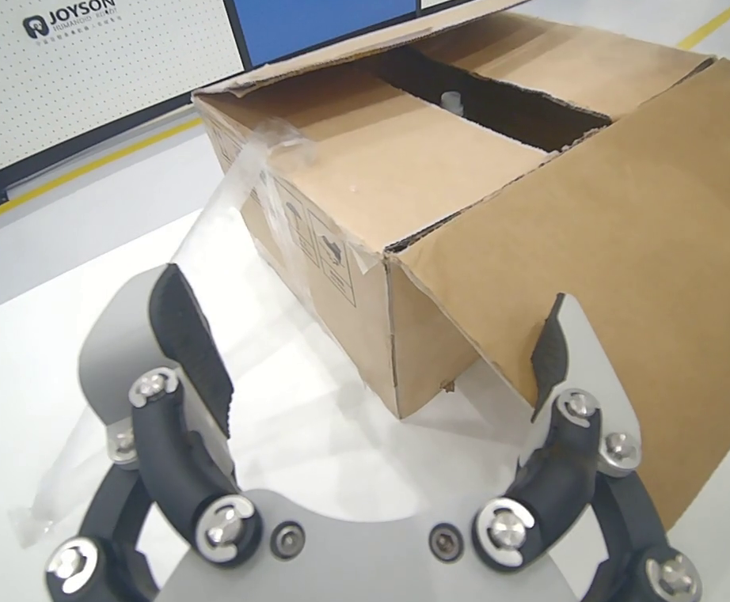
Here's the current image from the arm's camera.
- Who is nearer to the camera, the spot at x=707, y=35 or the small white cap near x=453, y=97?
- The small white cap near x=453, y=97
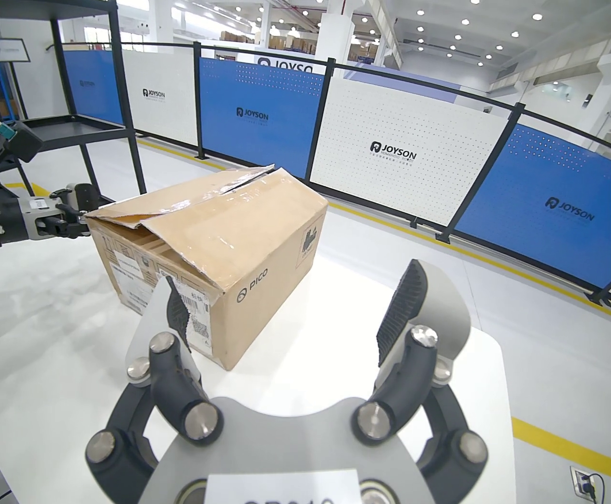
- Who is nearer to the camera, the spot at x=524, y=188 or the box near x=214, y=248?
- The box near x=214, y=248
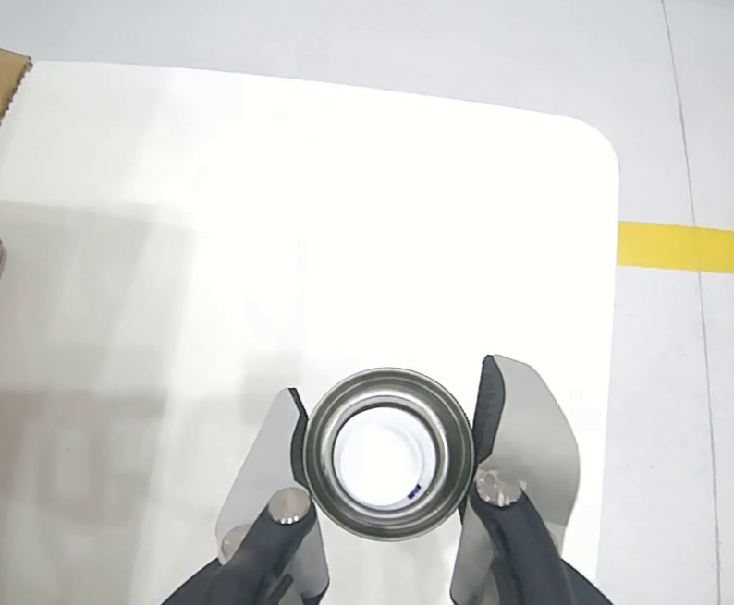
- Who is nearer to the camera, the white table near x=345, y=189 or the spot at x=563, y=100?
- The white table near x=345, y=189
